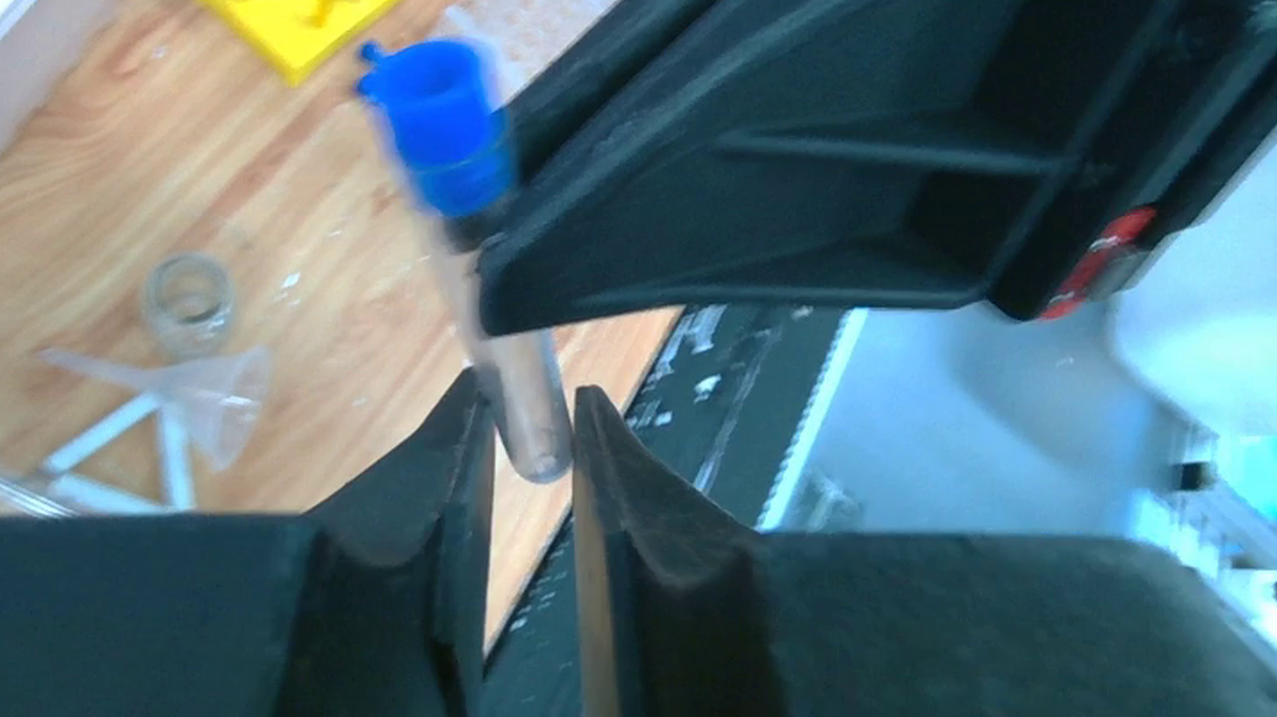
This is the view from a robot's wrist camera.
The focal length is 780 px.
Versus the blue cap seen at (426, 90), is the funnel closer or farther in camera depth?
Answer: Farther.
Keeping the funnel where it is, which way must the blue cap seen at (426, 90) be moved to reach it, right or left?
Answer: Left.
In the image, going from the blue cap seen at (426, 90) to the funnel, is the direction up or down?
Answer: Down.
Quick check: is the blue cap seen at (426, 90) too wide for fingers that open to 1 inch? Write 1 for yes and 0 for no.
Answer: 0
